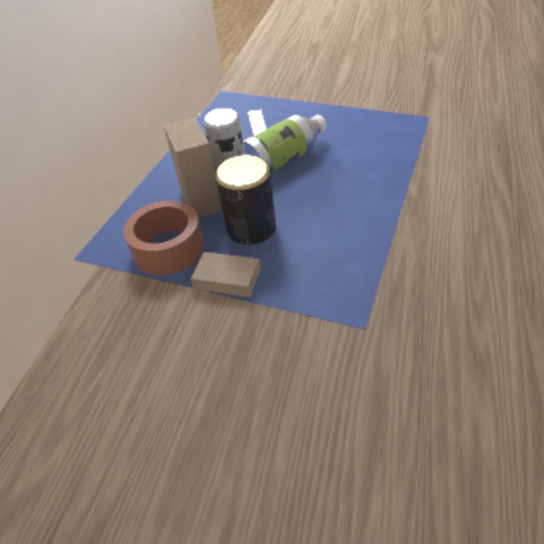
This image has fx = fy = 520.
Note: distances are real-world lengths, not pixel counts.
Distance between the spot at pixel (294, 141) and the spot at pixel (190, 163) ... 19.5cm
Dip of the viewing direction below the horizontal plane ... 47°
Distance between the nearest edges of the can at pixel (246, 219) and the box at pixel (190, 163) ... 3.0cm
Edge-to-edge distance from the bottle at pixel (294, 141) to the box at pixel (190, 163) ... 6.4cm
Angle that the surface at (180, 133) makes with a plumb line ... 90°
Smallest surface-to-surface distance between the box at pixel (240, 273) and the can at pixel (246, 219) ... 3.8cm
